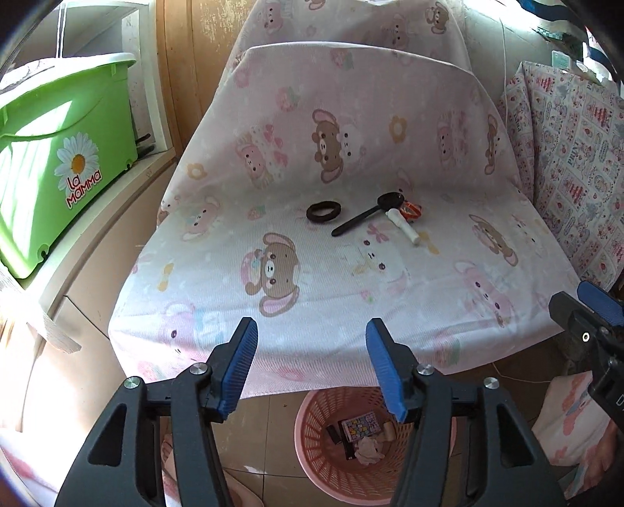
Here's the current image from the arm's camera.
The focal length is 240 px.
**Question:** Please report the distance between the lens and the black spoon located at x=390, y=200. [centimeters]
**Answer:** roughly 27.6 centimeters

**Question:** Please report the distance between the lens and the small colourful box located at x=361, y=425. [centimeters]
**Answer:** roughly 42.0 centimeters

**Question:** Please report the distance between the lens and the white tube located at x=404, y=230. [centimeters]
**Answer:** roughly 24.0 centimeters

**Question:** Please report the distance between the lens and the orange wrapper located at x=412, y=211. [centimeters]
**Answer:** roughly 25.0 centimeters

